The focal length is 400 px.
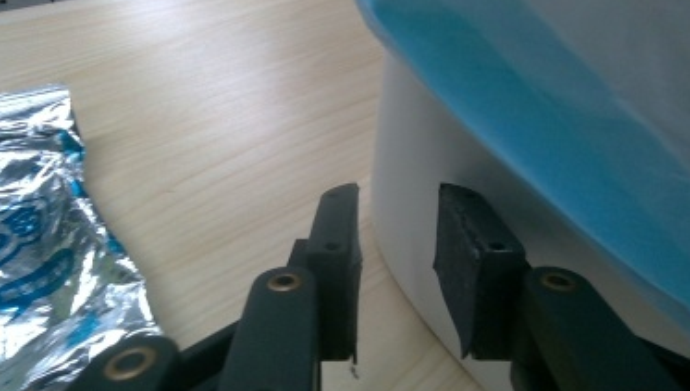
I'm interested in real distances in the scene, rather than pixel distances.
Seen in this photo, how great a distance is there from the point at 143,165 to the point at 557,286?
0.672 feet

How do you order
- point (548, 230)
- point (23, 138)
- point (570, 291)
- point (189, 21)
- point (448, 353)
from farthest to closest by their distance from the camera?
point (189, 21) → point (23, 138) → point (448, 353) → point (548, 230) → point (570, 291)

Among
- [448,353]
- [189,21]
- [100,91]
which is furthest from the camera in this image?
[189,21]

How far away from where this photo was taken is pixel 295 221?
0.196 m

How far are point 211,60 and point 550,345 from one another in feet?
0.905

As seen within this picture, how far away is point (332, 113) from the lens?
0.249 metres

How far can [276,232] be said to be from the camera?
0.628ft

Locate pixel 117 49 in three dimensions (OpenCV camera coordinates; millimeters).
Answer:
(-157, -101, 279)

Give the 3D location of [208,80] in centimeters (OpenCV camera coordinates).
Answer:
(-8.9, -7.5, 26.2)

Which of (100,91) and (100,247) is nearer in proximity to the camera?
(100,247)

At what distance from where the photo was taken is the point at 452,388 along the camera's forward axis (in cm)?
15.1

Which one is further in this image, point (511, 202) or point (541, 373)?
point (511, 202)

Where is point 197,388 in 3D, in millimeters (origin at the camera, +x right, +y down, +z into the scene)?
(-23, 30, 64)

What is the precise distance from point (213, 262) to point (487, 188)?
0.130m

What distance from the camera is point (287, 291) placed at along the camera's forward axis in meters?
0.069

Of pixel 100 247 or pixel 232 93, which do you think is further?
pixel 232 93

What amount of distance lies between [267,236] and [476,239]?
0.420 feet

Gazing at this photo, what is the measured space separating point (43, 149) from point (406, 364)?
0.189 m

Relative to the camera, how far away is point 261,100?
0.830 feet

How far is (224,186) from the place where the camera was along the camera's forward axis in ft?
0.680

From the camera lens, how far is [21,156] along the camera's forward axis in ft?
0.613

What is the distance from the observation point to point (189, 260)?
17.9 cm

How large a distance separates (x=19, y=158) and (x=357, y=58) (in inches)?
8.15
